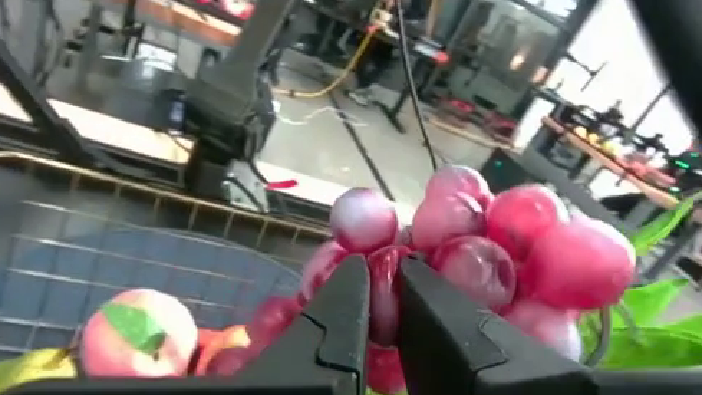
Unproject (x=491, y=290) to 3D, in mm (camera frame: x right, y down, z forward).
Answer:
(28, 19, 94)

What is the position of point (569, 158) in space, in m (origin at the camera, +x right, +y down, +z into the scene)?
(1.624, -0.289, 3.482)

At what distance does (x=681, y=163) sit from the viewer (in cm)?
320.8

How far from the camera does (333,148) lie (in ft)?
10.972

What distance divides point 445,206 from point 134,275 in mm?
397

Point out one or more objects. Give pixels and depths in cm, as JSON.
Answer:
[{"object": "basket", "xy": [63, 253], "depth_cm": 41.3}]

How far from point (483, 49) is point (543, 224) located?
16.087 feet

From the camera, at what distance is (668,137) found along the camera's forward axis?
3.580m

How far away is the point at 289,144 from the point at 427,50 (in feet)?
6.324

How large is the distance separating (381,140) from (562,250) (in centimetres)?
392.1

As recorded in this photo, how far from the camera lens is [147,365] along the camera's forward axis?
0.292m

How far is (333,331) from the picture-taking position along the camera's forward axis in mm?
69

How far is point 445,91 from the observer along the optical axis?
482.3 centimetres

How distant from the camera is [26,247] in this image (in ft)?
1.313

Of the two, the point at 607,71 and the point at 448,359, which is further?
the point at 607,71

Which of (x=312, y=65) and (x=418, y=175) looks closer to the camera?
(x=418, y=175)

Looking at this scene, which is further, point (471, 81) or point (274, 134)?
point (471, 81)

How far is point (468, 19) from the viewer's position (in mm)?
4551
